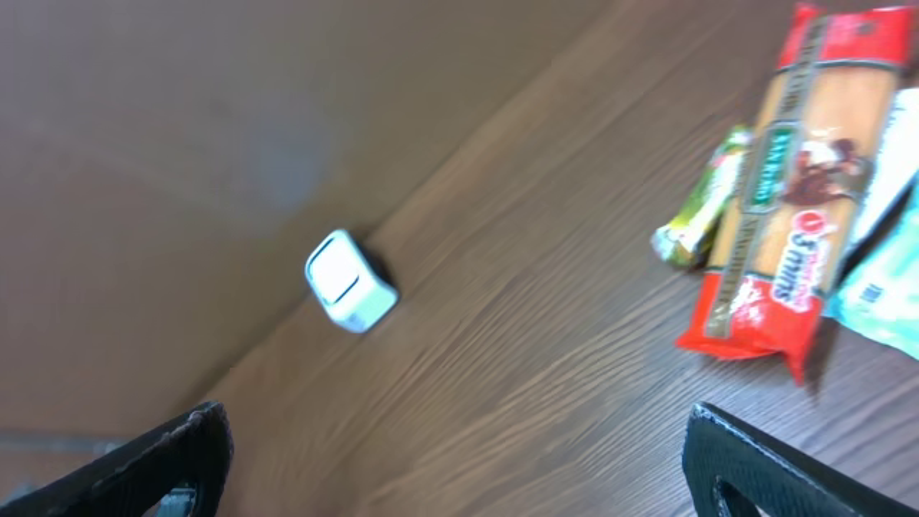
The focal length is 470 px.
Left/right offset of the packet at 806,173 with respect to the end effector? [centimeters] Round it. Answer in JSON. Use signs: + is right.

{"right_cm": 26}

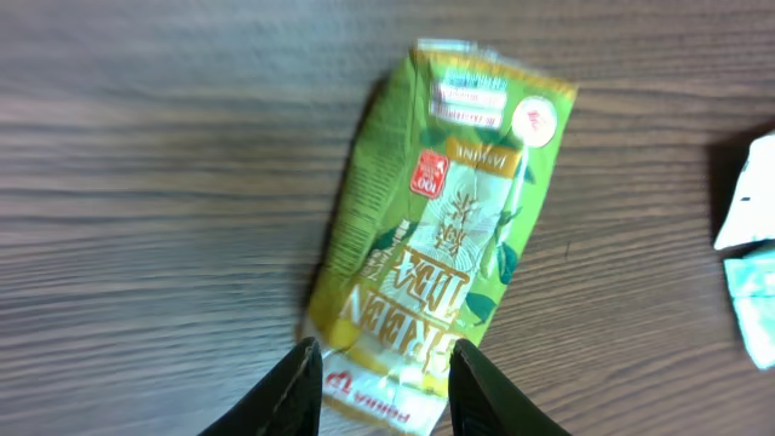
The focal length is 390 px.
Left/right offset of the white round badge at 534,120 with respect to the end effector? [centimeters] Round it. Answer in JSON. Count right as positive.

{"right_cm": 5}

